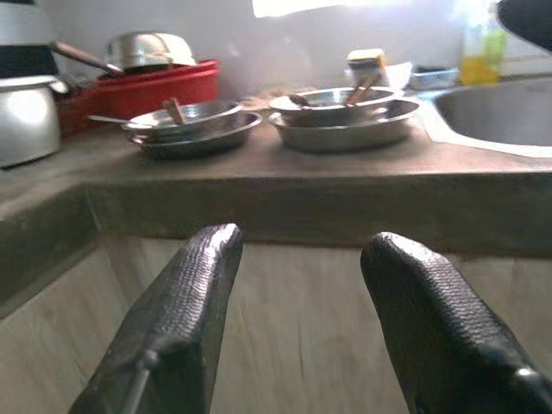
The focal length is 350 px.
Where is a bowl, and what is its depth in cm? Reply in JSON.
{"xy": [326, 111], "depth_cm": 36.6}
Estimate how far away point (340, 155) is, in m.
0.376
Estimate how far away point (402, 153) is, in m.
0.361
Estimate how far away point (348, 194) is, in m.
0.333
